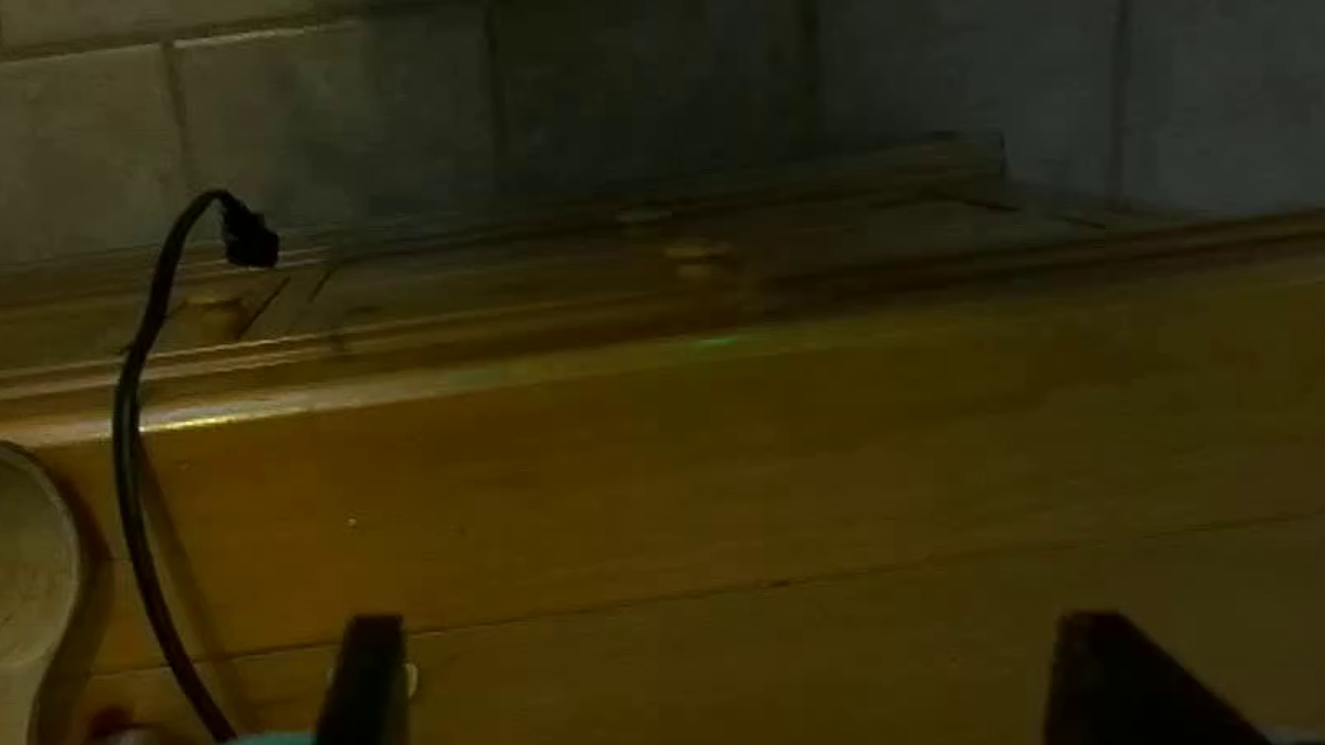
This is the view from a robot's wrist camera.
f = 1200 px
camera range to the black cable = 57.3 cm.
